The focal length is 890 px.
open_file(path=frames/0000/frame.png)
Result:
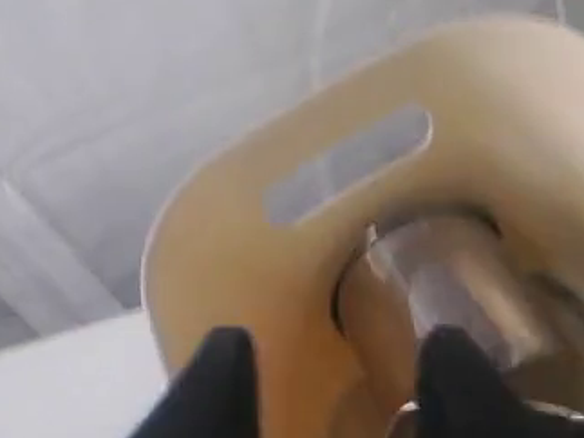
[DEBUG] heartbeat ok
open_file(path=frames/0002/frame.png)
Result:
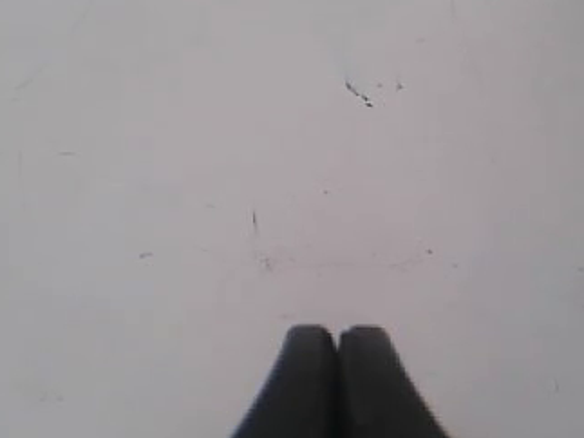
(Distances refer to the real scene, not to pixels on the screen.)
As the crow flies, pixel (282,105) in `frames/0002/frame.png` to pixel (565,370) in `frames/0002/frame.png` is 13.9cm.
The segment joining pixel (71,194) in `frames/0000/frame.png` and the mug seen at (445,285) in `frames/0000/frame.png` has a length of 25.1cm.
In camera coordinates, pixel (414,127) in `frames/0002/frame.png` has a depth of 34.1cm.
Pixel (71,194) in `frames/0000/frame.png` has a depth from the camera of 52.3cm.
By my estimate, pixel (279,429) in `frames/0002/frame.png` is 8.9cm from the camera.
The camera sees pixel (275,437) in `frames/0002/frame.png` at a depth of 8.8cm.
